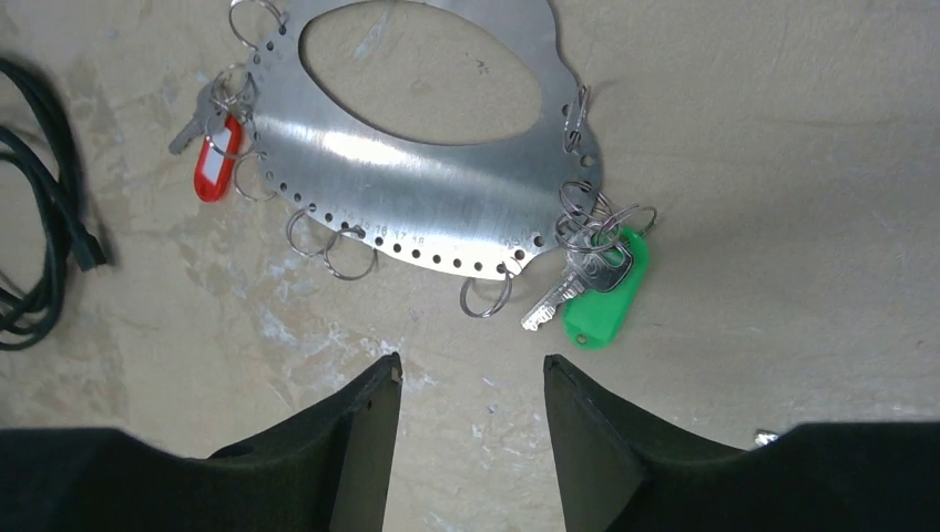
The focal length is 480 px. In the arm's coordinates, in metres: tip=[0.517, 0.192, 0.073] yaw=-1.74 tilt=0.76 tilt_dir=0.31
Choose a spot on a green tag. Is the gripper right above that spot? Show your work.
Green tag: pixel (595, 310)
Where the gripper would land: (524, 319)
Gap right in the picture ≈ 0.029 m
Gap up in the picture ≈ 0.007 m
Picture right, in the arm's axes = (cos(yaw), sin(yaw)) = (cos(-1.74), sin(-1.74)) = (-0.168, -0.986)
Picture up, in the arm's axes = (-sin(yaw), cos(yaw)) = (0.986, -0.168)
Move = gap right · picture right + gap up · picture up = 0.029 · (-0.168, -0.986) + 0.007 · (0.986, -0.168) = (0.002, -0.030) m
Goal = tip + move = (0.517, 0.192) + (0.002, -0.030) = (0.519, 0.162) m
Distance to move = √(0.002² + (-0.030)²) = 0.030 m
Lined up (within 0.02 m)? 0.030 ≥ 0.02, so no
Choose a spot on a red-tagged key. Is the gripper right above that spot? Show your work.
Red-tagged key: pixel (213, 166)
Where the gripper would land: (524, 319)
Gap right in the picture ≈ -0.162 m
Gap up in the picture ≈ 0.064 m
Picture right, in the arm's axes = (cos(yaw), sin(yaw)) = (cos(-1.74), sin(-1.74)) = (-0.168, -0.986)
Picture up, in the arm's axes = (-sin(yaw), cos(yaw)) = (0.986, -0.168)
Move = gap right · picture right + gap up · picture up = -0.162 · (-0.168, -0.986) + 0.064 · (0.986, -0.168) = (0.090, 0.149) m
Goal = tip + move = (0.517, 0.192) + (0.090, 0.149) = (0.607, 0.341) m
Distance to move = √(0.090² + 0.149²) = 0.174 m
Lined up (within 0.02 m)? 0.174 ≥ 0.02, so no
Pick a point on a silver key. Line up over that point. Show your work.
Silver key: pixel (210, 116)
Where the gripper would land: (524, 319)
Gap right in the picture ≈ -0.163 m
Gap up in the picture ≈ 0.088 m
Picture right, in the arm's axes = (cos(yaw), sin(yaw)) = (cos(-1.74), sin(-1.74)) = (-0.168, -0.986)
Picture up, in the arm's axes = (-sin(yaw), cos(yaw)) = (0.986, -0.168)
Move = gap right · picture right + gap up · picture up = -0.163 · (-0.168, -0.986) + 0.088 · (0.986, -0.168) = (0.114, 0.146) m
Goal = tip + move = (0.517, 0.192) + (0.114, 0.146) = (0.631, 0.338) m
Distance to move = √(0.114² + 0.146²) = 0.185 m
Lined up already (within 0.02 m)? 0.185 ≥ 0.02, so no
